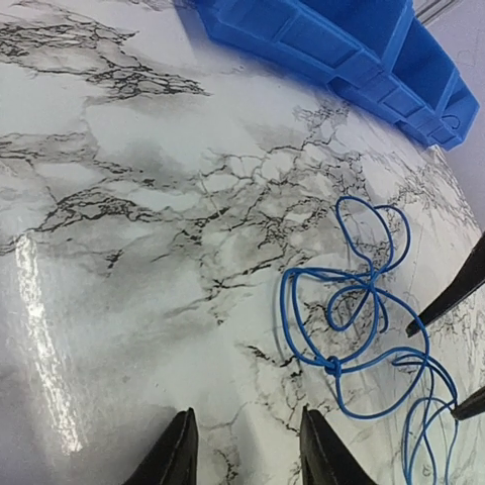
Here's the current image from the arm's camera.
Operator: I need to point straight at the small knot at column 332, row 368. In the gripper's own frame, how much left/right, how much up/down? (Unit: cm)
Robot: 3.8 to the right and 2.1 down
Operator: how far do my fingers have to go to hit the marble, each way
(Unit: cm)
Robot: 4.6 to the left, 6.1 up and 5.9 forward
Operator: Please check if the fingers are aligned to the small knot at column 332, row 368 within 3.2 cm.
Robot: no
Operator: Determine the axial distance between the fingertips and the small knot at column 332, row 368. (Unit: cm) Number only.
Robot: 4.6
